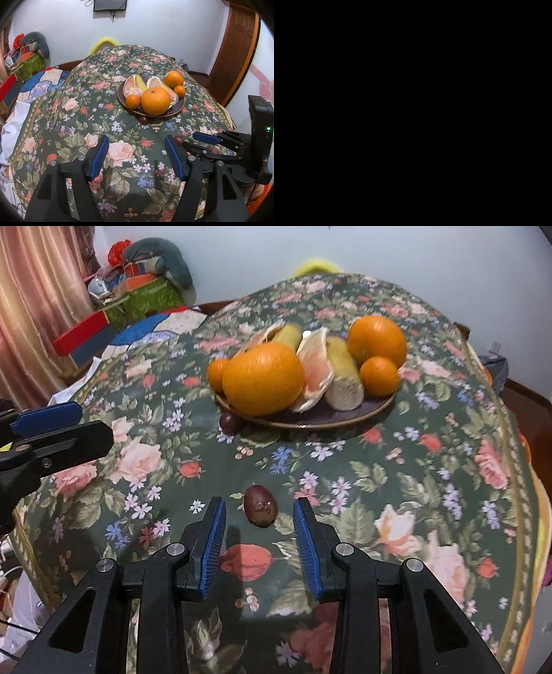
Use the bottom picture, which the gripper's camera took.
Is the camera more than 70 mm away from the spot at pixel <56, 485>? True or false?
True.
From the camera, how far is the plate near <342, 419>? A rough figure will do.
18 cm.
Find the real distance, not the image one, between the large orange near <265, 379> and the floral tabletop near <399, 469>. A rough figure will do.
12 cm.
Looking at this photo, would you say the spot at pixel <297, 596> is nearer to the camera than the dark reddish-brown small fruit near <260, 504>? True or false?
True.
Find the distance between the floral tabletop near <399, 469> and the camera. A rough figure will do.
16 cm.
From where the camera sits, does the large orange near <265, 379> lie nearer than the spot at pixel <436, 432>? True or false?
True.
